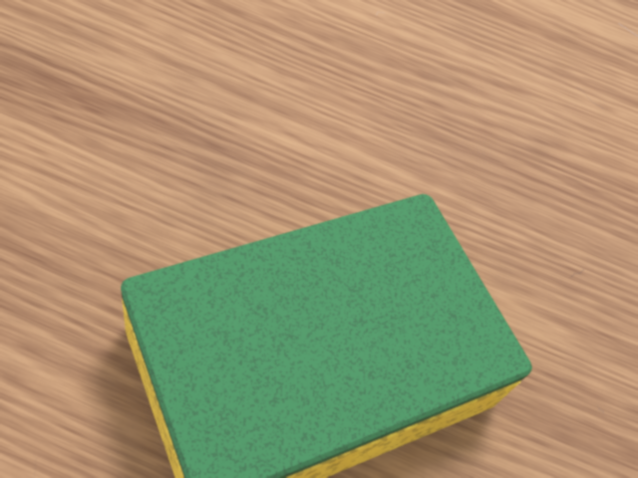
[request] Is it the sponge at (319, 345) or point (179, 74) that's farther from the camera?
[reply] point (179, 74)
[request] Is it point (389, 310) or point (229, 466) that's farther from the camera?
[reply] point (389, 310)
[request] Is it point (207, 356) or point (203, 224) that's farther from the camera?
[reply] point (203, 224)
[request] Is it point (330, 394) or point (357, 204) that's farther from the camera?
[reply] point (357, 204)
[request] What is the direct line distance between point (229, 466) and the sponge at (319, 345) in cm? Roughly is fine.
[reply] 4 cm
